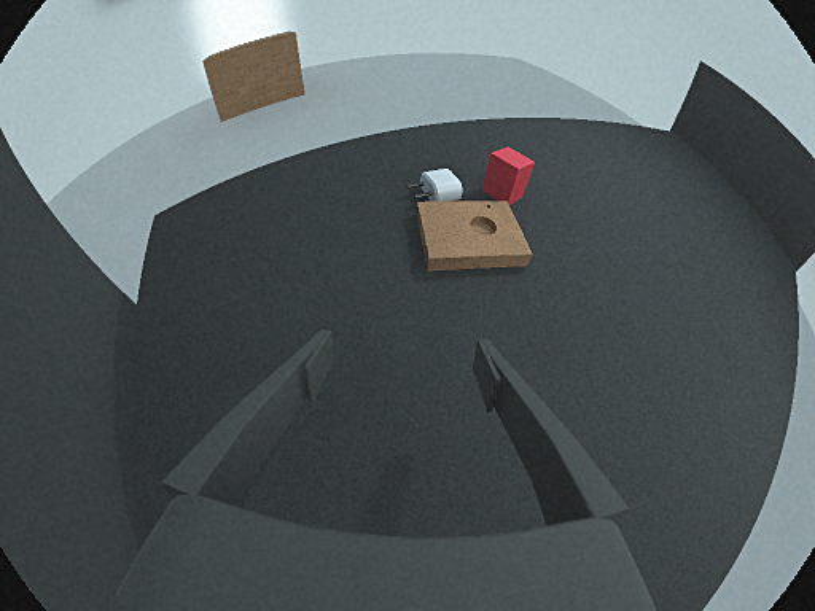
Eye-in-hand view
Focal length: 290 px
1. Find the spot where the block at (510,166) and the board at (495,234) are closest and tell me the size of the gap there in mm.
12
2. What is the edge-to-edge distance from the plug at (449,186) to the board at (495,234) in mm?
7
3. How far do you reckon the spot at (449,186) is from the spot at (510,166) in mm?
66
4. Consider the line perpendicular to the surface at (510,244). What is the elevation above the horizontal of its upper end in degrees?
90
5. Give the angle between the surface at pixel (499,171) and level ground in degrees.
90
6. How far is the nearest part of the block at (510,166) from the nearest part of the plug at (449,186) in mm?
36
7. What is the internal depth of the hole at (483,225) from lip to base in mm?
8
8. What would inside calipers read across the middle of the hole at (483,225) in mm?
25
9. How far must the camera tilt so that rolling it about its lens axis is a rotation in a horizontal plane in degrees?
31
